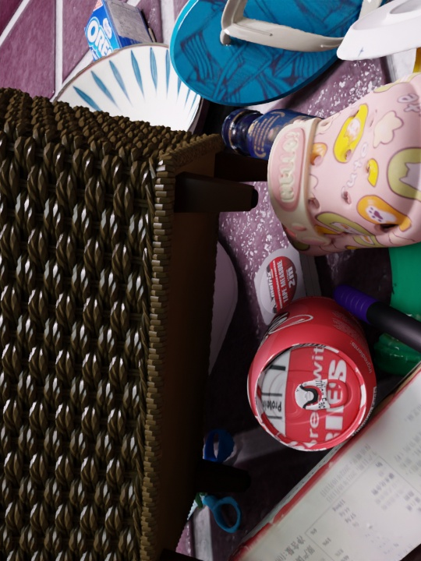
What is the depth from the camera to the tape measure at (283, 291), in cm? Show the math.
Opposite edges: (255, 294), (315, 260)
Actual span parallel to the image plane ≈ 5.6 cm
Span in the image = √((315 − 255)² + (294 − 260)²) = 69 px
Focal length ≈ 720 px
Distance = focal length × actual span / span in the image = 720 × 5.6 / 69 = 58.4 cm
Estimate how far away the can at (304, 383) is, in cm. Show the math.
Opposite edges: (314, 296), (313, 451)
Actual span parallel to the image plane ≈ 10.1 cm
Span in the image = √((314 − 313)² + (451 − 296)²) = 155 px
Distance = focal length × actual span / span in the image = 720 × 10.1 / 155 = 46.9 cm
